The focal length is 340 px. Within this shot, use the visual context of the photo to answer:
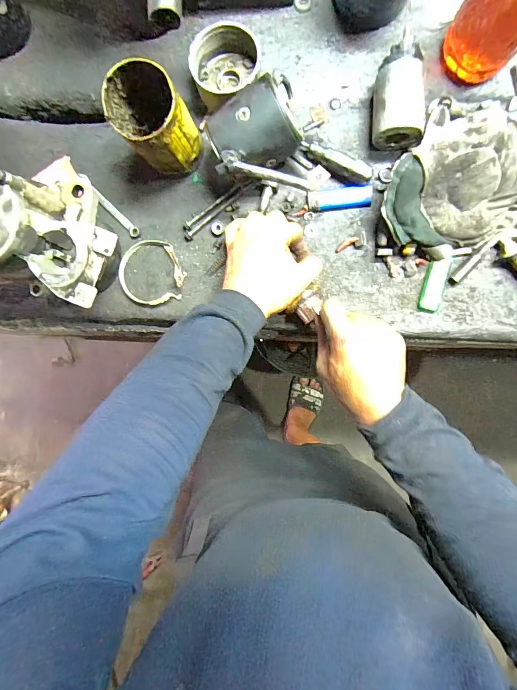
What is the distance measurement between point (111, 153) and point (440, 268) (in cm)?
45.3

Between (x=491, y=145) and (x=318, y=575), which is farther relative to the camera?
(x=491, y=145)

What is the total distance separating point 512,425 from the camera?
1098 mm

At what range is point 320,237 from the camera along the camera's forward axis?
43.9cm

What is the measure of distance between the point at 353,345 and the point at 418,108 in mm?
277

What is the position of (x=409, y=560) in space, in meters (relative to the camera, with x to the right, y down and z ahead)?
(0.126, 0.180, 0.284)

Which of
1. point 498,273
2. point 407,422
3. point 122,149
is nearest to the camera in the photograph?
point 407,422

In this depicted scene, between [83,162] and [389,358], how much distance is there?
46.1 centimetres

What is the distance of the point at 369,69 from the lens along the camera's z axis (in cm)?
41.3

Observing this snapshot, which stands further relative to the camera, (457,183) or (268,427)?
(268,427)

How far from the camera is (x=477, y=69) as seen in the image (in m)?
0.389

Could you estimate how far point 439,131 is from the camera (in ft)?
1.193

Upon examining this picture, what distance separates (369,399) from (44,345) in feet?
3.932

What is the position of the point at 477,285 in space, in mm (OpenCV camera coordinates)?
(270, -74, 419)

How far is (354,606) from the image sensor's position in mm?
228

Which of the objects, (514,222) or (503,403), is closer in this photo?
(514,222)

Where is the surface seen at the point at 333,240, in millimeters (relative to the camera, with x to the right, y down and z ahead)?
(97, -134, 439)

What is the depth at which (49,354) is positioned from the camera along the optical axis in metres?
1.183

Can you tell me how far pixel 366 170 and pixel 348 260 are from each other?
4.13 inches

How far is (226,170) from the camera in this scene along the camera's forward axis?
0.372m

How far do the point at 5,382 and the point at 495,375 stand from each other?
5.433ft

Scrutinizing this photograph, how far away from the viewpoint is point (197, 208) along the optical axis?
459mm

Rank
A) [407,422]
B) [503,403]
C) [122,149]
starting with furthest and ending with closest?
1. [503,403]
2. [122,149]
3. [407,422]
